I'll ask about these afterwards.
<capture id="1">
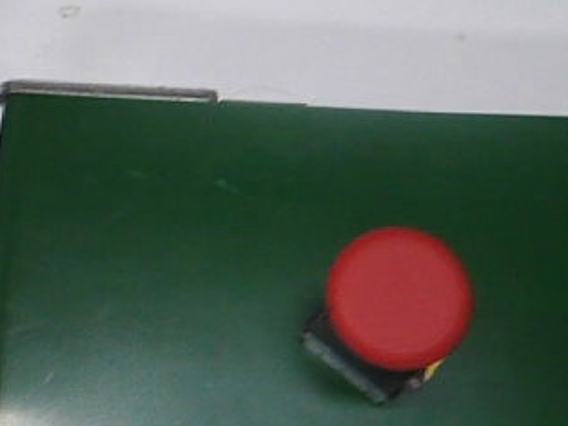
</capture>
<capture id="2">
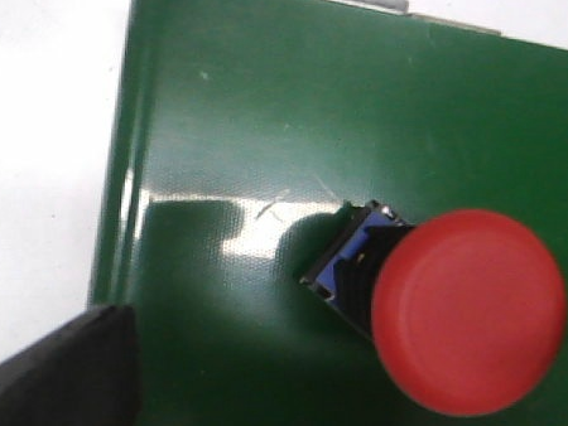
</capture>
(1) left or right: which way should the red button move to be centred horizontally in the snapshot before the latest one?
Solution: left
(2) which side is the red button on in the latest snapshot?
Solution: right
